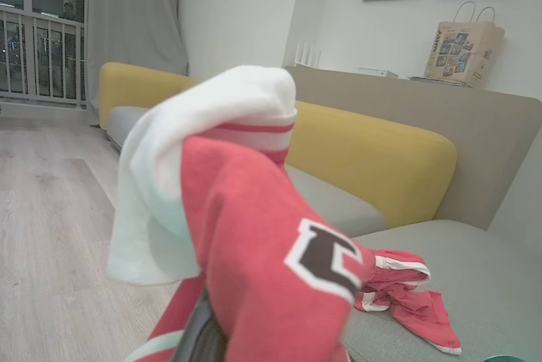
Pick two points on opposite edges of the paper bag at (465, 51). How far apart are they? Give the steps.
Physical size ≈ 28.9 cm
Opposite edges: (434, 42), (494, 60)
Apparent size = √((494 - 434)² + (60 - 42)²) = 63 px
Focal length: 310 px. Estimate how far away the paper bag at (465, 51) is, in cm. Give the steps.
Distance from the camera = focal length · physical size / apparent size = 310 · 28.9 / 63 = 142.2 cm
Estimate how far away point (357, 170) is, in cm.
137.7
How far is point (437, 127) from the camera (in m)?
1.37
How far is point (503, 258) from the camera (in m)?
0.92
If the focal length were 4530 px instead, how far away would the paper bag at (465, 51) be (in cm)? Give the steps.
Distance from the camera = focal length · physical size / apparent size = 4530 · 28.9 / 63 = 2078.0 cm
